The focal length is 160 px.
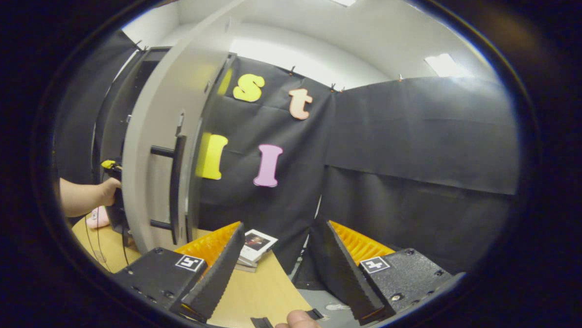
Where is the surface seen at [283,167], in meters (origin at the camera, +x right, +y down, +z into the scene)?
(-0.048, 0.029, 1.035)

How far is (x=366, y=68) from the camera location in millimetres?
1358

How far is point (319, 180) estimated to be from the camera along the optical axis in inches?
44.41

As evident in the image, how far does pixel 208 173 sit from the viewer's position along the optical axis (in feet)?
2.800

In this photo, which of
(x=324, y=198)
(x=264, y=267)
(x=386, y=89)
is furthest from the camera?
(x=324, y=198)

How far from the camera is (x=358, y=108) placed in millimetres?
979

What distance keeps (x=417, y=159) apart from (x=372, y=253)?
2.607 feet

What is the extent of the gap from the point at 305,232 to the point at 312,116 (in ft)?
3.203

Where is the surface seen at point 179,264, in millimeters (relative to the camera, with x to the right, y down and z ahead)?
(-62, 65, 55)

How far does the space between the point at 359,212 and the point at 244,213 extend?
0.710m

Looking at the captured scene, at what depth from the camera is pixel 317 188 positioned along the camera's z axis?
1.125 metres

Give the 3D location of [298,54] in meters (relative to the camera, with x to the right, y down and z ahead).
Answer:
(0.075, -1.075, 1.069)

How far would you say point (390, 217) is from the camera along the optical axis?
0.674 m

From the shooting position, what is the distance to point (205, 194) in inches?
33.15

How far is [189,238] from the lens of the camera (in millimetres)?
380

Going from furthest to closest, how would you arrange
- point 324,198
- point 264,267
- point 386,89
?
point 324,198, point 386,89, point 264,267

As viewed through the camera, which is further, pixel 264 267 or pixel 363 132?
pixel 363 132

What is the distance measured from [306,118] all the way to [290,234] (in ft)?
3.139

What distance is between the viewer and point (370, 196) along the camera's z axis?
0.809 metres

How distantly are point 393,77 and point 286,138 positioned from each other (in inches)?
66.85

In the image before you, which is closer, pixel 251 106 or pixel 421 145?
pixel 421 145

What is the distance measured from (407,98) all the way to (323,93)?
26.05 inches

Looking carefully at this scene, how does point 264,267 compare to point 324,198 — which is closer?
point 264,267
